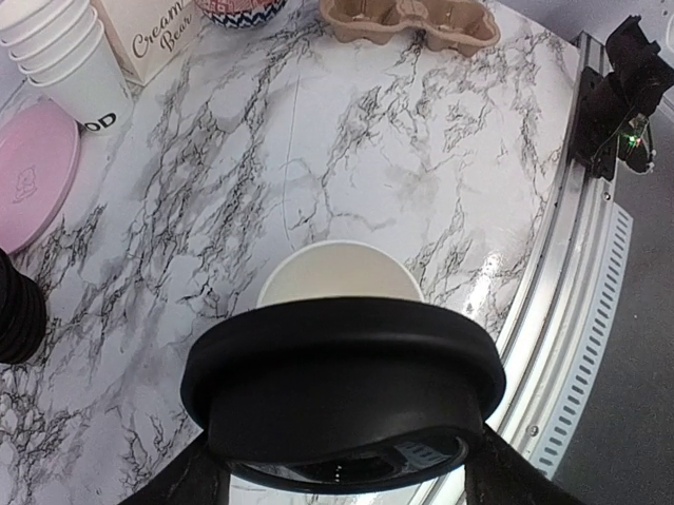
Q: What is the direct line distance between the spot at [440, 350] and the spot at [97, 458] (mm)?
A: roughly 338 millimeters
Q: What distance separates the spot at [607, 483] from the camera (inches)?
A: roughly 9.5 inches
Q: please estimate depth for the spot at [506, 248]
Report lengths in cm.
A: roughly 30.5 centimeters
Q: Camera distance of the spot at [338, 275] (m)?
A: roughly 0.185 meters
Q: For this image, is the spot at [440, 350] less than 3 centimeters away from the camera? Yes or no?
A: no
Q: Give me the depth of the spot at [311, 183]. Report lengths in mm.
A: roughly 314 millimeters
